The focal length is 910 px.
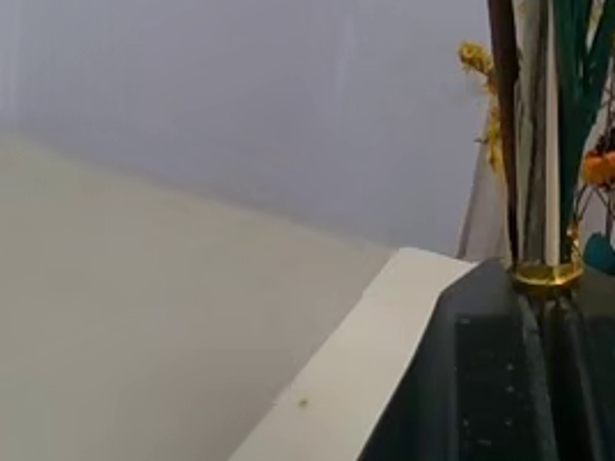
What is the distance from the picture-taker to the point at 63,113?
871mm

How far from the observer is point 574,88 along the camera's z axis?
84 millimetres

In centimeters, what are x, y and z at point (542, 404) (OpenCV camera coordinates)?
(1.8, 1.3, 6.8)

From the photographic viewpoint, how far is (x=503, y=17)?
8.8 cm

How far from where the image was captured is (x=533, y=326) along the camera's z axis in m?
0.08

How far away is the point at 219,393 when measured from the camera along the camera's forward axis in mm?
491

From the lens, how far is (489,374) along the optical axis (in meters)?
0.07

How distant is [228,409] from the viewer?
18.80 inches

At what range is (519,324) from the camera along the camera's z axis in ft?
0.25

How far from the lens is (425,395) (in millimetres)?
71

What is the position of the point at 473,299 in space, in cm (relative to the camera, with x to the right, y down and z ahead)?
(1.5, 0.6, 8.1)
